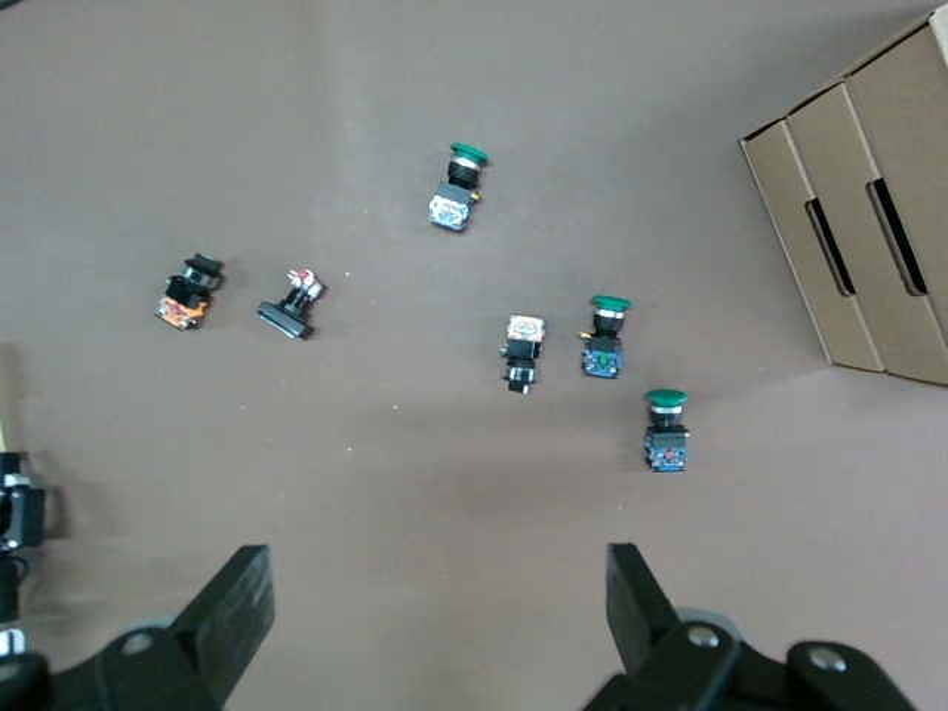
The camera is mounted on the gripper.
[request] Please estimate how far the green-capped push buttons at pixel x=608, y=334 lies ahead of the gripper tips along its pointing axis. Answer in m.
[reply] I'd say 0.398m.
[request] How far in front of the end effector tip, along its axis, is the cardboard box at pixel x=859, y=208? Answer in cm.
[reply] I'd say 27.2cm.
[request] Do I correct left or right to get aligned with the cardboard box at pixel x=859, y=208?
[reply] Confirmed: right.
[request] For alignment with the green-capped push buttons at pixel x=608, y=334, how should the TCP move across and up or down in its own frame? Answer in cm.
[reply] The sideways and vertical offset from the gripper's axis to the green-capped push buttons at pixel x=608, y=334 is 14.1cm right and 3.7cm up.
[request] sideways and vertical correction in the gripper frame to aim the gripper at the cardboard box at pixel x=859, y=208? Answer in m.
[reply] To line the gripper up with the cardboard box at pixel x=859, y=208 in its own frame, it should move 0.297m right and 0.140m up.
